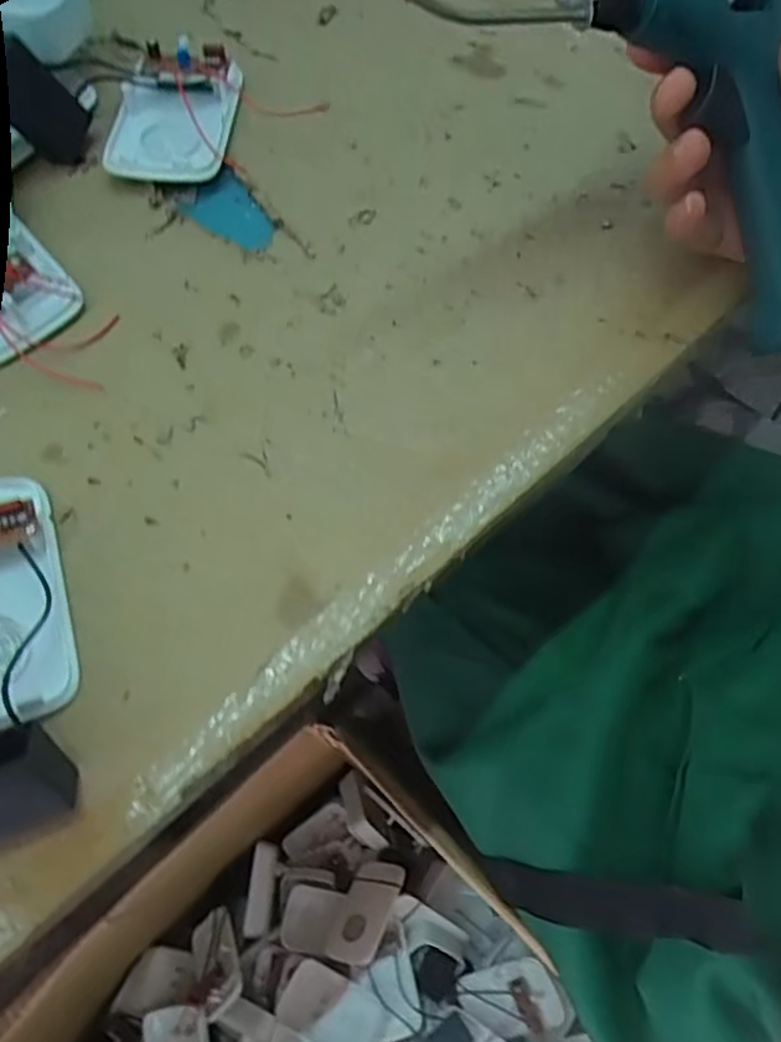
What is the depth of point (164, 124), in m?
0.357
